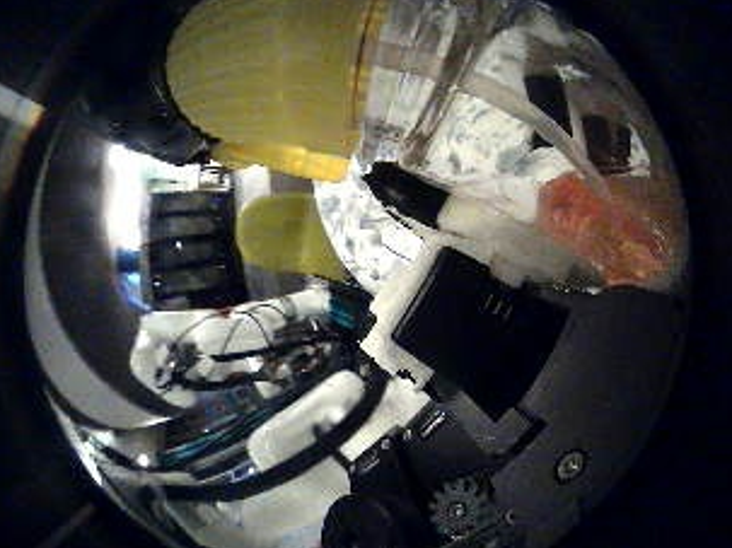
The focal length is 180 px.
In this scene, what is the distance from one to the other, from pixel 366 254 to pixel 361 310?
0.652 ft

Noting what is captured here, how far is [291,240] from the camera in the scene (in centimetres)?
102.1

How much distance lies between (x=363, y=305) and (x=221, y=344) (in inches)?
15.78

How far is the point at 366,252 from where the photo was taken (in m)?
0.453

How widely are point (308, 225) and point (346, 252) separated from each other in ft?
2.195

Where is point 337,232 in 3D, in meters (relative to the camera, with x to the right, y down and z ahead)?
(-0.081, -0.116, 0.502)

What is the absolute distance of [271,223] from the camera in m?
0.914

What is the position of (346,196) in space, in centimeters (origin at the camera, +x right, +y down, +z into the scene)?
(-5.1, -20.7, 46.4)

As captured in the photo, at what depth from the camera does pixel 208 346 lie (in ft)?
1.015

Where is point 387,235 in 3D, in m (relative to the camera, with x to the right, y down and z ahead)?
(0.040, -0.070, 0.328)

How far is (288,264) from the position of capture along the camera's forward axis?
106.8 centimetres

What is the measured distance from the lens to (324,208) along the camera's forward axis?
0.517m

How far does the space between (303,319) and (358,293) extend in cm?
23.5

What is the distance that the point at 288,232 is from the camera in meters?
0.995

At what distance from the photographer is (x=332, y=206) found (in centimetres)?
49.9

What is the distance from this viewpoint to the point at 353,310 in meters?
0.586
